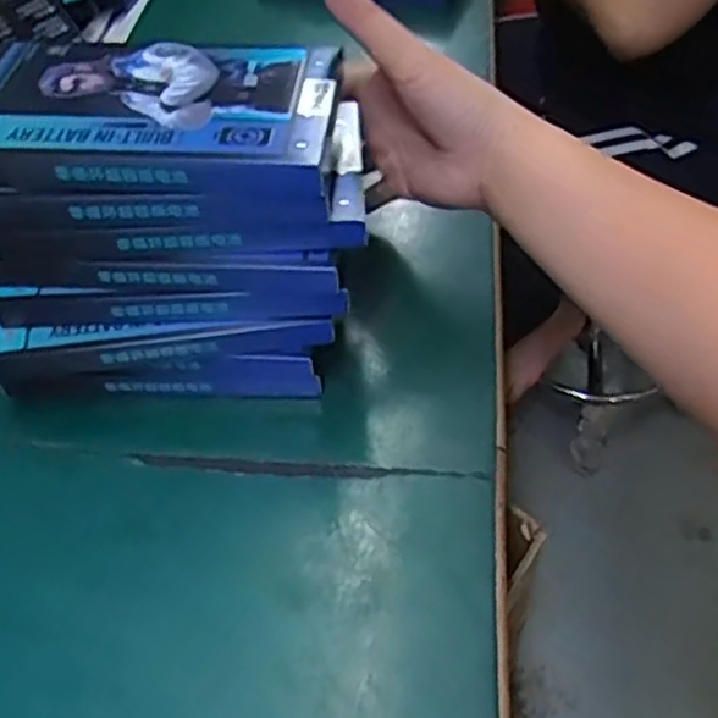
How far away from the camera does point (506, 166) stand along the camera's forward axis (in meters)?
0.392

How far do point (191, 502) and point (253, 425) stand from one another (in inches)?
2.53

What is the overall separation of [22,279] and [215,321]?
8.9cm

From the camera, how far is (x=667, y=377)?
365 mm

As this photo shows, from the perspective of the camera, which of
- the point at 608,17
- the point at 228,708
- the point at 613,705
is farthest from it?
the point at 613,705

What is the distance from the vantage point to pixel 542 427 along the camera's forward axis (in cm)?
123.1

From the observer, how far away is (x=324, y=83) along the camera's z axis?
0.359 m

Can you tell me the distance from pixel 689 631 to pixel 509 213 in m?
0.908

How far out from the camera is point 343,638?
13.02 inches

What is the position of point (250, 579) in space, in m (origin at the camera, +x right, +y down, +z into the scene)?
(-0.047, 0.096, 0.348)

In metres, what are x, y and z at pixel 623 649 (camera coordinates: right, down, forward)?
(0.360, 0.395, 1.085)

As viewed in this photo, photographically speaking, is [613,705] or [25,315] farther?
[613,705]

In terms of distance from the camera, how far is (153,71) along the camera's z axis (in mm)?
370

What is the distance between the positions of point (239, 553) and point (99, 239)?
0.152 metres

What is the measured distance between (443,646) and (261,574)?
0.084 meters

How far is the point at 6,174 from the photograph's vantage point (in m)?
0.337

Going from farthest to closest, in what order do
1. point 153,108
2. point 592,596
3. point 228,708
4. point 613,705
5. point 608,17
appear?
point 592,596, point 613,705, point 608,17, point 153,108, point 228,708

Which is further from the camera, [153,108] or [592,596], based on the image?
[592,596]

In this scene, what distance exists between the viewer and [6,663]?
0.328 meters

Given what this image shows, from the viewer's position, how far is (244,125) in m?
0.337

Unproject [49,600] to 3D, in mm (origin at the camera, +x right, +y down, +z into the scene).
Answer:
(-135, 105, 346)
